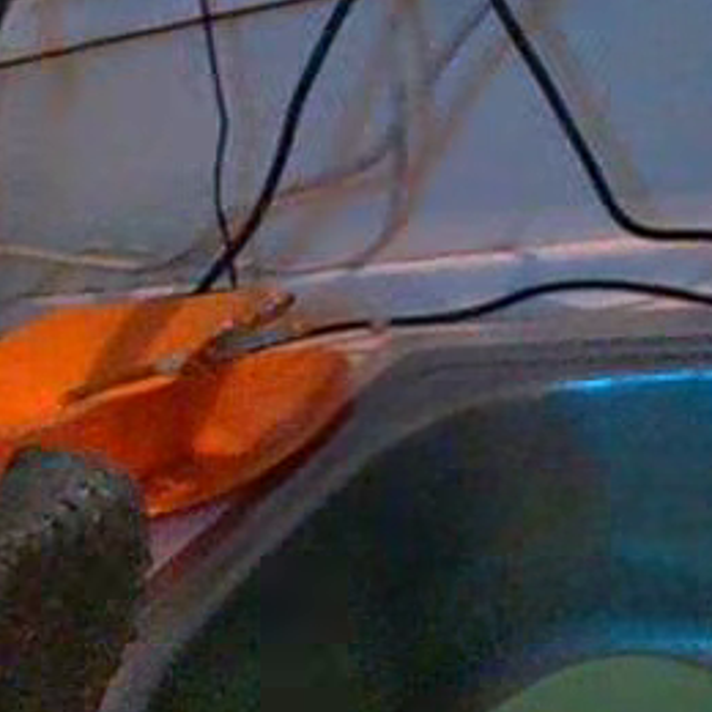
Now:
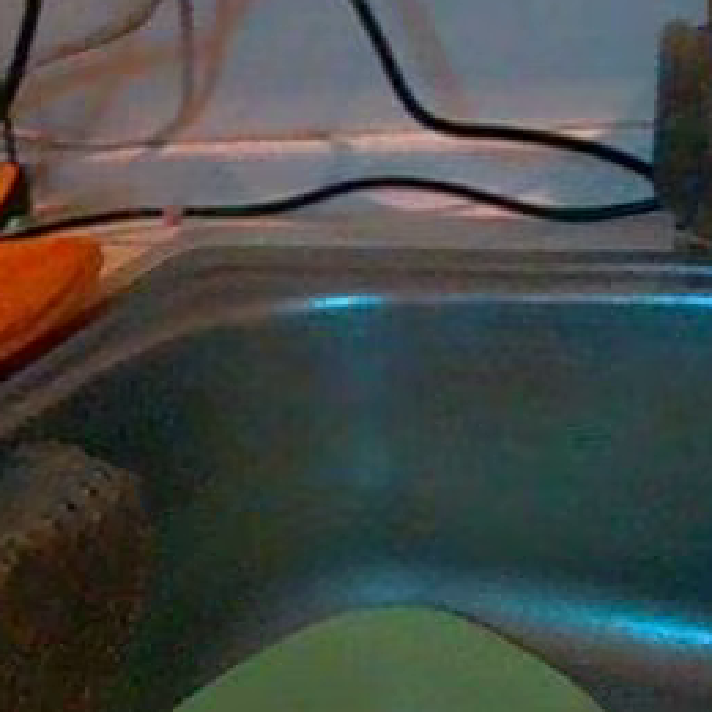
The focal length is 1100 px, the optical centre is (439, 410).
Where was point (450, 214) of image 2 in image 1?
[634, 309]
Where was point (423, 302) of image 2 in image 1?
[639, 382]
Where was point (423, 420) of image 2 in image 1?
[640, 485]
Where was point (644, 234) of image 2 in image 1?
out of view
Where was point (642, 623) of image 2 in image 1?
out of view
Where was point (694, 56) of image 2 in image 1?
out of view
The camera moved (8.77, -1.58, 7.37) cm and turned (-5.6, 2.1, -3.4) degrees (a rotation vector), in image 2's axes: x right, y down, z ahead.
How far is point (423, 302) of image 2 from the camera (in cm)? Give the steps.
Same point in image 1: (639, 382)
Lens distortion: small
Without the rotation = (639, 382) rotated by (5.6, -2.1, 3.4) degrees = (603, 285)
Disparity in x = 603 - 423 = 180 px
Pixels from centre = 603 - 439 = 164 px
Depth = (focal length × move right - pixels from centre × move ahead) / disparity = (1100 × 8.77 - 164 × 7.37) / 180 = (9647 - 1208.68) / 180 = 8438.32 / 180 = 46.9 cm
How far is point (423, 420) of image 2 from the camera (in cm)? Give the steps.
Same point in image 1: (640, 485)
Lens distortion: small
Without the rotation = (640, 485) rotated by (5.6, -2.1, 3.4) degrees = (597, 388)
Disparity in x = 597 - 423 = 174 px
Pixels from centre = 597 - 439 = 158 px
Depth = (focal length × move right - pixels from centre × move ahead) / disparity = (1100 × 8.77 - 158 × 7.37) / 174 = (9647 - 1164.46) / 174 = 8482.54 / 174 = 48.8 cm
